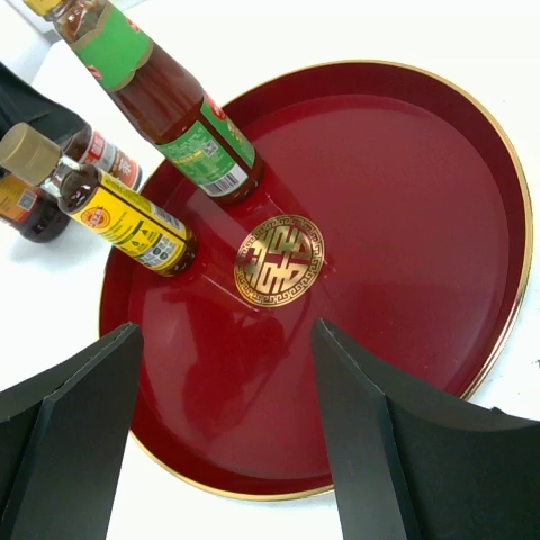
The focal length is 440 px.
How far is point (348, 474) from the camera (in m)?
0.101
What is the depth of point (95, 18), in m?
0.232
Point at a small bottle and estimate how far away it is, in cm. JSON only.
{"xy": [117, 215], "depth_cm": 29.4}
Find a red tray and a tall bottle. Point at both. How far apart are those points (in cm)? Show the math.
Red tray: pixel (419, 225), depth ≈ 26.3 cm
Tall bottle: pixel (177, 113), depth ≈ 27.5 cm
Gap across the image ≈ 16.2 cm
Depth gap = 27.5 - 26.3 = 1.2 cm
Distance = sqrt(gap across the image^2 + depth gap^2) = sqrt(16.2^2 + 1.2^2) = 16.2 cm
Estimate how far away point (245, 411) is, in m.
0.275
